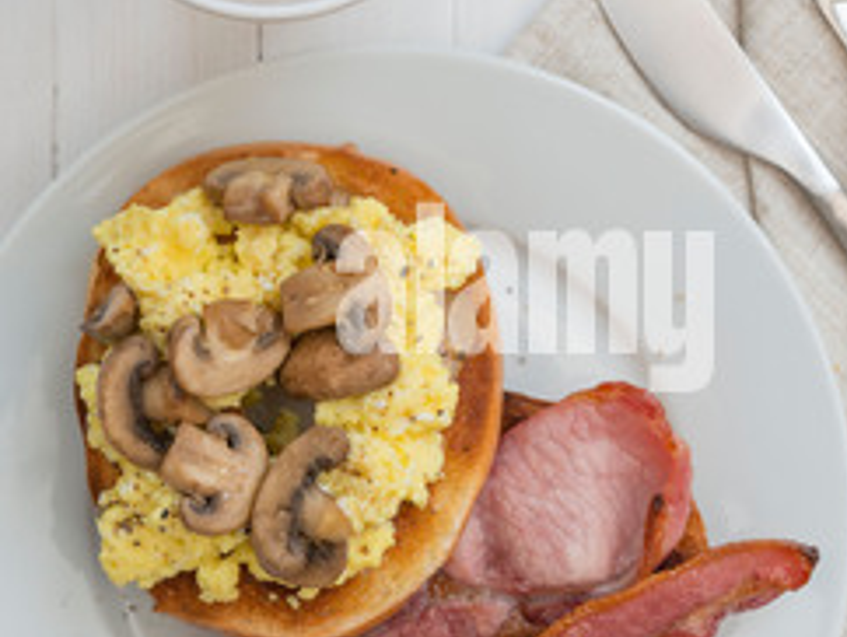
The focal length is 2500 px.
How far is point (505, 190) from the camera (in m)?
0.60
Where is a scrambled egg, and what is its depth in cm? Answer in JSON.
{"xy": [372, 421], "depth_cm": 55.7}
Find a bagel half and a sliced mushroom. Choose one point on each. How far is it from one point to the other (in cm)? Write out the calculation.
Bagel half: at (411, 519), depth ≈ 56.8 cm
Sliced mushroom: at (302, 512), depth ≈ 54.6 cm
Offset across the image ≈ 2.3 cm
Depth offset = 56.8 - 54.6 = 2.2 cm
Total distance = √(offset across the image² + depth offset²) = √(2.3² + 2.2²) = 3.2 cm
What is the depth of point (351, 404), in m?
0.56
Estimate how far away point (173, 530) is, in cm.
56.0
